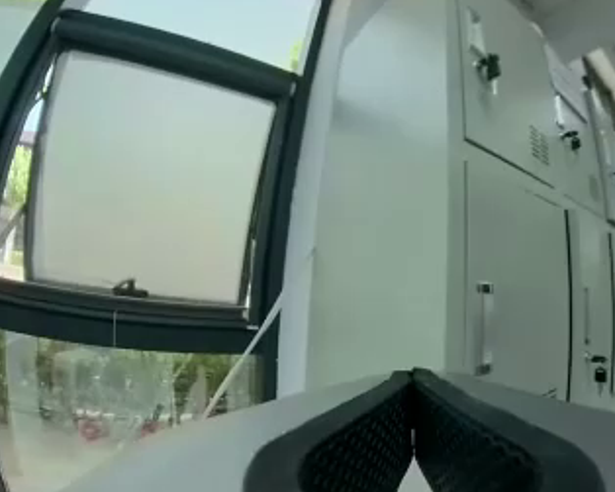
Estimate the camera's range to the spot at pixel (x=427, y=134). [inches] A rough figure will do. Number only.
13
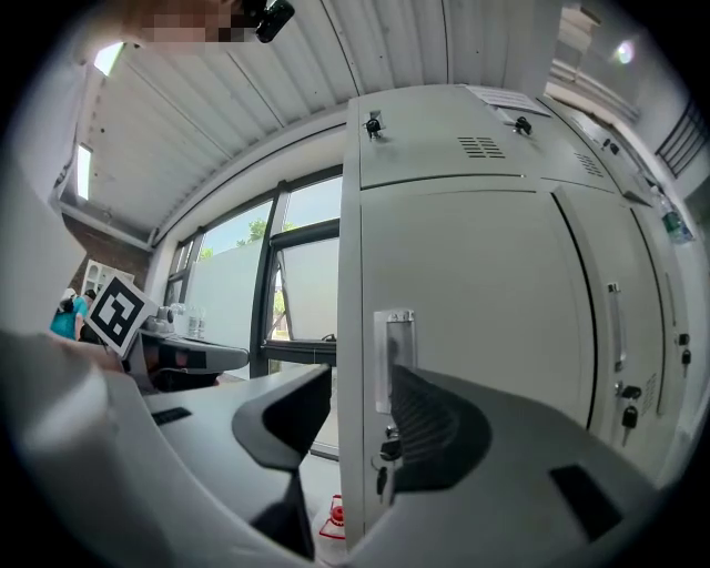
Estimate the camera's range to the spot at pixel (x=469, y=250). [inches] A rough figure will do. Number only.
6
